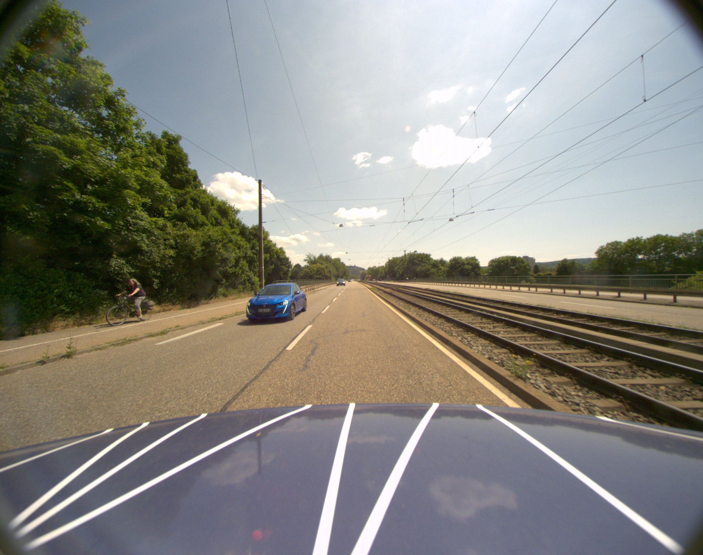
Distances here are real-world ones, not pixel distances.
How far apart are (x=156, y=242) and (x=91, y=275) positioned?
3405 mm

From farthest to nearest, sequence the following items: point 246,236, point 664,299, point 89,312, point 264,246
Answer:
point 264,246 > point 246,236 > point 664,299 > point 89,312

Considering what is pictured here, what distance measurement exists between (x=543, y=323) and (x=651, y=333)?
222cm

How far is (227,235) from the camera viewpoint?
16.2 metres

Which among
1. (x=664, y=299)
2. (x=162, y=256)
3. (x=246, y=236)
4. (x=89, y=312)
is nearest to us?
(x=89, y=312)

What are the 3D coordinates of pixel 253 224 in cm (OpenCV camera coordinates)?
(-1273, -709, 3164)

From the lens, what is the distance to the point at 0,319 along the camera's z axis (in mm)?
6878

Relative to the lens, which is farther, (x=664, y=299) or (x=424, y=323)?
(x=664, y=299)

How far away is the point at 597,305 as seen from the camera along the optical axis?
46.0ft

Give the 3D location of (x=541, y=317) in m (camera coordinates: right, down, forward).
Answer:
(7.26, 1.44, 9.51)

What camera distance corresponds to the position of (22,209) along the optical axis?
21.9 feet

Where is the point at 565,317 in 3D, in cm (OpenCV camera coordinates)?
(767, 135, 889)

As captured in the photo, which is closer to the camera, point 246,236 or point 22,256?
point 22,256

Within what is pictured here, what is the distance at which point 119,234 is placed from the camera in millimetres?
10766

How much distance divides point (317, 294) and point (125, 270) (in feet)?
58.1

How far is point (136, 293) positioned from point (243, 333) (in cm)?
477

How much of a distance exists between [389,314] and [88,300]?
11.5 meters

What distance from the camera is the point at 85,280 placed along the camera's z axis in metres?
9.32

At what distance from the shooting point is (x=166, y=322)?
1019 centimetres

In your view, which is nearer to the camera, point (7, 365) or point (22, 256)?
point (7, 365)

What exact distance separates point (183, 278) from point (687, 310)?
86.5 ft

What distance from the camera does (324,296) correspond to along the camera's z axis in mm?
23185

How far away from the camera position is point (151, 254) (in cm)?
1094
